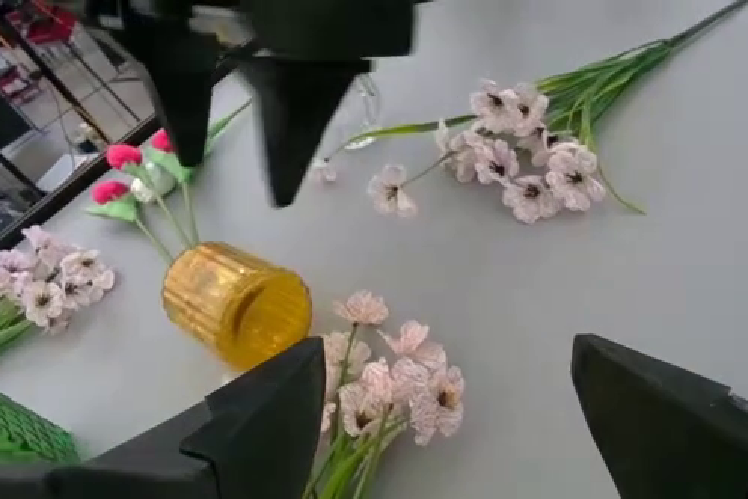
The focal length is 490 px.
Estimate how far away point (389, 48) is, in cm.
18.2
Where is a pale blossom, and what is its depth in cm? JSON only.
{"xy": [391, 201], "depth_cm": 31.5}
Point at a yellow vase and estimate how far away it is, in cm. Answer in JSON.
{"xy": [237, 302], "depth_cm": 25.3}
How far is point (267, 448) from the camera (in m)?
0.075
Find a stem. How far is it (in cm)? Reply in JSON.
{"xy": [157, 243], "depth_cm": 43.3}
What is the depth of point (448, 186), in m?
0.349
